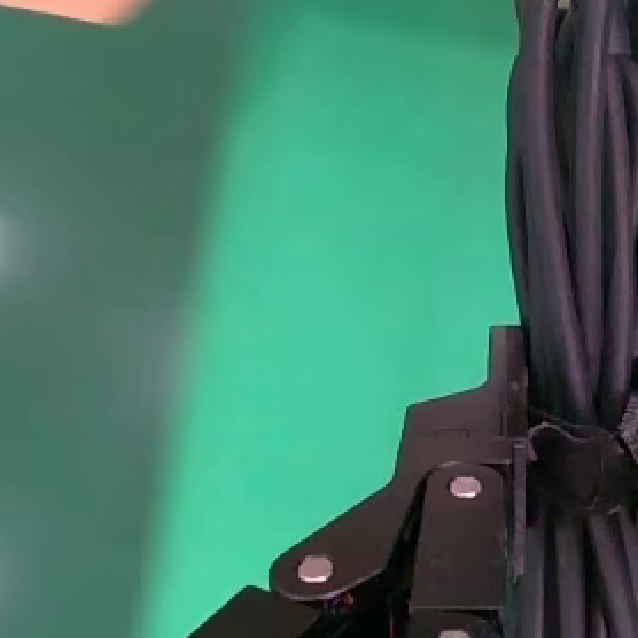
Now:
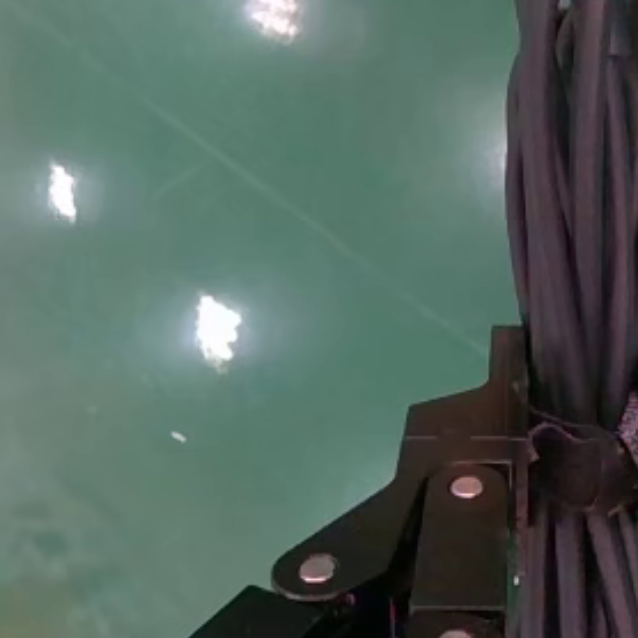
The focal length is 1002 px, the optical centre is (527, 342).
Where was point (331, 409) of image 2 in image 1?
out of view
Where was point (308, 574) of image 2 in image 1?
on the gripper
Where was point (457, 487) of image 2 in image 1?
on the gripper
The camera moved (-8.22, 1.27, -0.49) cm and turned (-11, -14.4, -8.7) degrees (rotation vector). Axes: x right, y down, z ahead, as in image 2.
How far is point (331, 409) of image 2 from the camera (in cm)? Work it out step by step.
Same point in image 1: out of view, so can't triangulate
Depth by eye ≈ 59.9 cm
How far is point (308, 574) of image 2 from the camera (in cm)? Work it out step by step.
Same point in image 1: it moves with the camera, so can't triangulate
Depth by eye ≈ 10.8 cm
